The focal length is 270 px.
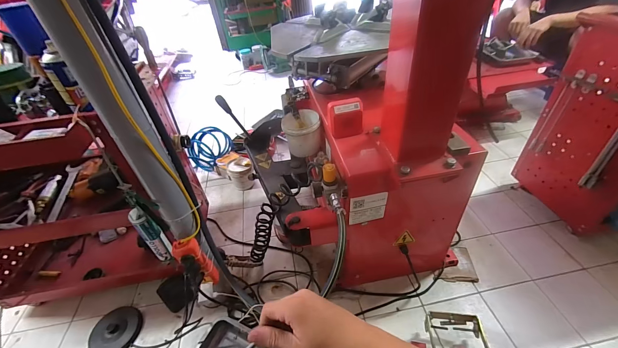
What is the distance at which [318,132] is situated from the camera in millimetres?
920

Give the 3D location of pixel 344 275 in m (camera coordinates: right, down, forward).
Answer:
(0.127, 0.361, 0.970)

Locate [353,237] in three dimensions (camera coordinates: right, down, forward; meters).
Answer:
(0.138, 0.194, 0.834)

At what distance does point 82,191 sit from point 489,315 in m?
1.44

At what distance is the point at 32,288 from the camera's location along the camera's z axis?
3.594 feet

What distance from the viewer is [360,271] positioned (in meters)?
0.95

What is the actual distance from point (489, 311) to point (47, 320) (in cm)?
165.3

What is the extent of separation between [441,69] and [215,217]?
45.41 inches

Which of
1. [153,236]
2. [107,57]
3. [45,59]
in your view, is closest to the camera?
[107,57]

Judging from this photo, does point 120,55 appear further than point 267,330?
Yes

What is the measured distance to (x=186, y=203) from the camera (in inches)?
27.42

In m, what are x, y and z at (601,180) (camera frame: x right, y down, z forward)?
(0.991, 0.021, 0.920)

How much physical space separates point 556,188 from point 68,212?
6.161ft

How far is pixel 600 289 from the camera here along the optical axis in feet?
3.06

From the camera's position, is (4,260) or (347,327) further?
(4,260)

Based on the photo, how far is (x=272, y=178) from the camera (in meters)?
0.96

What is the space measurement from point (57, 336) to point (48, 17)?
115.5 centimetres

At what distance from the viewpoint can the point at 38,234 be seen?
1.17 metres

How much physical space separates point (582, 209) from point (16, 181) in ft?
7.29

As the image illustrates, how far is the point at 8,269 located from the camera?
1084 mm

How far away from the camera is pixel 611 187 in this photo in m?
0.92

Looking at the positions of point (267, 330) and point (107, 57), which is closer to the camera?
point (267, 330)

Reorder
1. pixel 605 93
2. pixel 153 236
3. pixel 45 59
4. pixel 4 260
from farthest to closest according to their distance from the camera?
pixel 4 260, pixel 605 93, pixel 153 236, pixel 45 59
